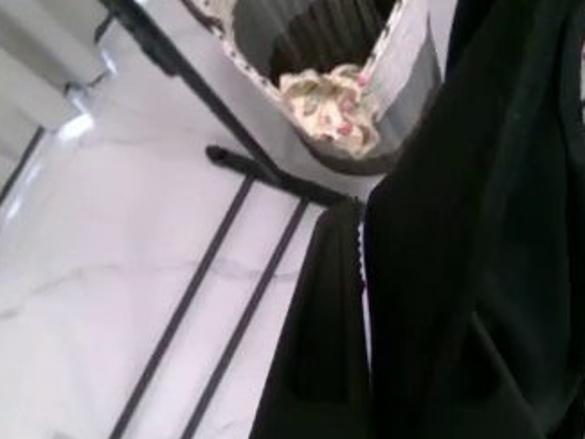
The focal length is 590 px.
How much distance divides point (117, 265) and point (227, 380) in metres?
0.385

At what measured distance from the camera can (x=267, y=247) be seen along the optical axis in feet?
4.008

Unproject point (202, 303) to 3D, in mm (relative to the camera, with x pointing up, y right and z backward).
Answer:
(-175, -185, -1224)

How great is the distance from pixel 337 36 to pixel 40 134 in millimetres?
810

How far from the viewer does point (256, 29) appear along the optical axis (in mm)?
1121

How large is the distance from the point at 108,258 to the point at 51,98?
1.381 feet

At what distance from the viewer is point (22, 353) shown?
1324 mm

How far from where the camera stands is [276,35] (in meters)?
1.186

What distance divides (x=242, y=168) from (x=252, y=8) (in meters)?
0.341

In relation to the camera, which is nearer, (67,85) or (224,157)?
(224,157)

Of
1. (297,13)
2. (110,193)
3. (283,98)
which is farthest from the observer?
(110,193)

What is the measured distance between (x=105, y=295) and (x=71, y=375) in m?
0.181

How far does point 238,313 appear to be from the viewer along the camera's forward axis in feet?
3.902

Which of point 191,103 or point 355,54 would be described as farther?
point 191,103

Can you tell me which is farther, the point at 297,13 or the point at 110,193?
the point at 110,193

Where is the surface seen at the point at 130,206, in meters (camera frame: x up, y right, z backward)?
(0.030, -0.373, -1.375)

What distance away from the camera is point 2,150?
146.6 cm

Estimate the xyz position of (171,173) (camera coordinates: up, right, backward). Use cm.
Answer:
(10.5, -27.7, -137.1)

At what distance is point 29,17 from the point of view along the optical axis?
4.339 ft

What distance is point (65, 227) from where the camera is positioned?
1413 mm

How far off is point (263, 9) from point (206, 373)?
71.6 centimetres

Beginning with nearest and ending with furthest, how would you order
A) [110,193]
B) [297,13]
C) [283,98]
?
[283,98] < [297,13] < [110,193]

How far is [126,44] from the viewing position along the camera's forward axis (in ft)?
5.118
